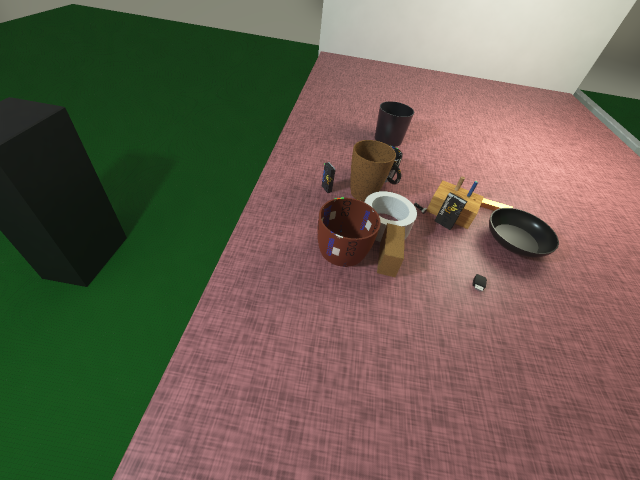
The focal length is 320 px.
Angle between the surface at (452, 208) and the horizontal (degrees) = 90 deg
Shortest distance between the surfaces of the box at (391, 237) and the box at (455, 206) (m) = 0.130 m
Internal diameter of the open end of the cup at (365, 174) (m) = 0.085 m
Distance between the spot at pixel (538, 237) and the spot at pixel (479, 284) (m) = 0.226 m
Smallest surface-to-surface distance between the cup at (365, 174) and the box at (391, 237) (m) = 0.114 m
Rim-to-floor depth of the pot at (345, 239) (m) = 0.079 m
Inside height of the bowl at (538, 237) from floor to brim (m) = 0.030 m
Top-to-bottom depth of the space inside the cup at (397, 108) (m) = 0.085 m
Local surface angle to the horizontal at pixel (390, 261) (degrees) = 89 deg
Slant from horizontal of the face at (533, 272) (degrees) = 0 deg
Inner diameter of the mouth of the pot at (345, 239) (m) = 0.102 m
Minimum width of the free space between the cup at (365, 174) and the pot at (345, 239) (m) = 0.092 m
